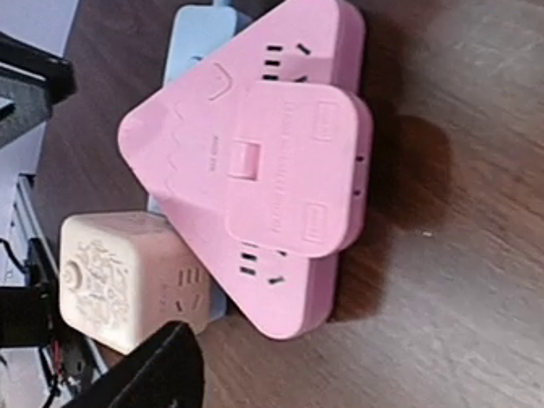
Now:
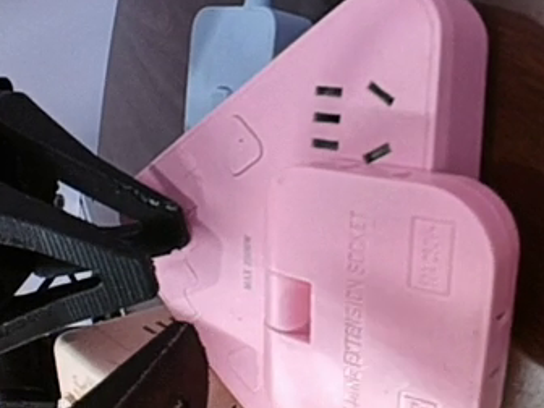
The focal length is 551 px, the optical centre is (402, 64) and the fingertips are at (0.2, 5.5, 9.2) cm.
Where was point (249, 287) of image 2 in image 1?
[213, 169]
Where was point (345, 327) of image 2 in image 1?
[278, 167]
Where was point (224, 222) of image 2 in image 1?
[199, 131]
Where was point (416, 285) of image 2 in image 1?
[317, 138]
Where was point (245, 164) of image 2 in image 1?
[218, 92]
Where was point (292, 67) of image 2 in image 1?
[252, 35]
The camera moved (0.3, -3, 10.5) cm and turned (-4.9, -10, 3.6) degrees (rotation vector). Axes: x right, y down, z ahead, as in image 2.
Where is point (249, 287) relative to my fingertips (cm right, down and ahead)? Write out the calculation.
Match in image 1: (213, 169)
Lens distortion: large, but it mostly cancels out here
With the camera's turn undone = (213, 169) rotated by (4.9, 10, -3.6) degrees = (322, 126)
Shift in y = 126 - 287 = -161 px
Pixels from centre = 126 - 64 = 62 px
Depth = (focal length * move down - pixels from centre * move ahead) / shift = (551 * (-3) - 62 * 10.5) / (-161) = (-1653 - 651) / (-161) = -2304 / (-161) = 14.3 cm
Right of the camera ~ -4.4 cm
Down from the camera ~ 6.3 cm
Offset = (right, down, depth) - fingertips = (-4.4, 6.3, 14.3) - (0.2, 5.5, 9.2) = (-4.6, 0.8, 5.1) cm
Between the fingers? no
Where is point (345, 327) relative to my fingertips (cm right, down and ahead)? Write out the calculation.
Match in image 1: (278, 167)
Lens distortion: large, but it mostly cancels out here
With the camera's turn undone = (278, 167) rotated by (4.9, 10, -3.6) degrees = (382, 121)
Shift in y = 121 - 327 = -206 px
Pixels from centre = 121 - 64 = 57 px
Depth = (focal length * move down - pixels from centre * move ahead) / shift = (551 * (-3) - 57 * 10.5) / (-206) = (-1653 - 598.5) / (-206) = -2251.5 / (-206) = 10.9 cm
Right of the camera ~ -1.2 cm
Down from the camera ~ 5.7 cm
Offset = (right, down, depth) - fingertips = (-1.2, 5.7, 10.9) - (0.2, 5.5, 9.2) = (-1.4, 0.2, 1.7) cm
Between the fingers? maybe
